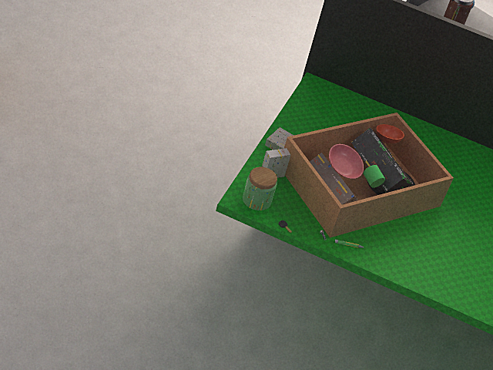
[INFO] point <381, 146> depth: 9.7 ft
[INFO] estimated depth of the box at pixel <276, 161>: 9.4 ft
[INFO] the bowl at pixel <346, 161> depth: 9.5 ft
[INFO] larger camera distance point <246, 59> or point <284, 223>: point <246, 59>
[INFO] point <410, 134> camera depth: 9.9 ft
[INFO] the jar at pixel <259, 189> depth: 9.1 ft
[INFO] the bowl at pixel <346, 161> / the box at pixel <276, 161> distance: 0.7 ft
